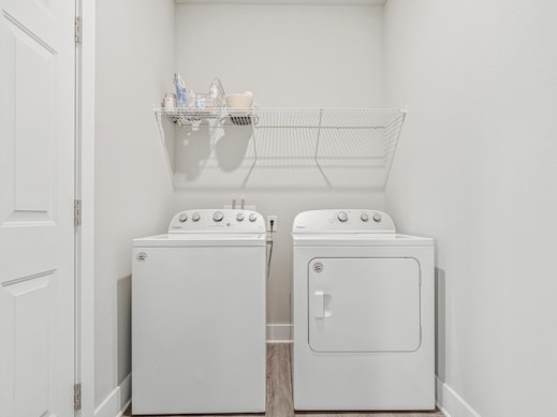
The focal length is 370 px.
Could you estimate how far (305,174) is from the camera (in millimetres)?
2663

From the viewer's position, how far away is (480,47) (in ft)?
4.58

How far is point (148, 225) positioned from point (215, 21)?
62.6 inches

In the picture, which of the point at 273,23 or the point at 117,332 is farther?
the point at 273,23

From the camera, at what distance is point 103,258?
1553mm

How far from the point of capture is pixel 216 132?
265 cm

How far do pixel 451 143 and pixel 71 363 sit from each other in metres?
1.77

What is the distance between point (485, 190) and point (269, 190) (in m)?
1.55

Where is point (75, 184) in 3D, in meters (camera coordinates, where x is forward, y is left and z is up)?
(1.35, 0.74, 0.09)

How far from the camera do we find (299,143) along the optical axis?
266cm

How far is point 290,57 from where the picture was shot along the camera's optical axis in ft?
8.73

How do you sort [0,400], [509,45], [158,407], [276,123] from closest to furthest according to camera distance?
[0,400]
[509,45]
[158,407]
[276,123]

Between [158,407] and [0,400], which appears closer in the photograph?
[0,400]

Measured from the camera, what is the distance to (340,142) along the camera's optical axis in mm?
2672

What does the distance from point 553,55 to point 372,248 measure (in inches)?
38.8

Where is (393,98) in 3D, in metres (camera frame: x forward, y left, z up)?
(2.48, -0.78, 0.75)

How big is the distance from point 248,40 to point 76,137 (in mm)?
1708

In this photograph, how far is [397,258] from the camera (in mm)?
1714

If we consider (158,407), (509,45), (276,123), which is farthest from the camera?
(276,123)

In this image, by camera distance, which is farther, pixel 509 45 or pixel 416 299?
pixel 416 299

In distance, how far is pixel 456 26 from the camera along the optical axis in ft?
5.20

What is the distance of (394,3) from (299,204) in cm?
149

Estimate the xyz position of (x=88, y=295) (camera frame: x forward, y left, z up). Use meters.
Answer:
(1.40, 0.72, -0.33)
